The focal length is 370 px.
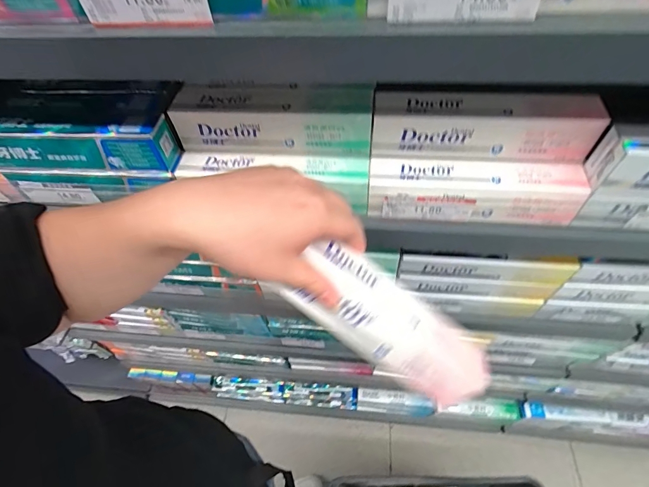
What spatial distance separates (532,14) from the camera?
253mm

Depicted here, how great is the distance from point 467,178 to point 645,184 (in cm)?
16.5

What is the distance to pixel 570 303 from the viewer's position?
0.571 meters

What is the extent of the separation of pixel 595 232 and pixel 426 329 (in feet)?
0.861

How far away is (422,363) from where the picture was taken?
1.119 ft

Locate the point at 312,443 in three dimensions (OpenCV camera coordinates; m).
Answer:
(-0.043, 0.696, 1.276)

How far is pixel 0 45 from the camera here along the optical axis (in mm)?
298

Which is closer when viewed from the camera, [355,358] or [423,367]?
[423,367]

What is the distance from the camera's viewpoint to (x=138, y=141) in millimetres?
398

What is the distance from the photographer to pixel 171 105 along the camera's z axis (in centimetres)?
41.8

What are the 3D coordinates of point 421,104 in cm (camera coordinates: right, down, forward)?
(10.5, -15.0, 39.6)

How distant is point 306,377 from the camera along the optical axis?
1088mm

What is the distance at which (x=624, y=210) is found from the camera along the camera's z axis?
1.303 ft

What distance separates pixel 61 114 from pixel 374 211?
0.394 m

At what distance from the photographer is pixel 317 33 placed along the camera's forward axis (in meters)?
0.266

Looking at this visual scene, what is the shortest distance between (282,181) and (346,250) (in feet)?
0.296

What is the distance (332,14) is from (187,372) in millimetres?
1109

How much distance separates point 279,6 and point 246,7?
0.026m

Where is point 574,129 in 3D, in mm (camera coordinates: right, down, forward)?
(255, -116, 374)

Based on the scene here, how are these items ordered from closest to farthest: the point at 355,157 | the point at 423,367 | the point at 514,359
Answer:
the point at 423,367
the point at 355,157
the point at 514,359

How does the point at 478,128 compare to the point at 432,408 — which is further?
the point at 432,408

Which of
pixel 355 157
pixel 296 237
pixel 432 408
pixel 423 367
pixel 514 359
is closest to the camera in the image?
pixel 296 237

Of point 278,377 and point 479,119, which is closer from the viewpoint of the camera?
point 479,119
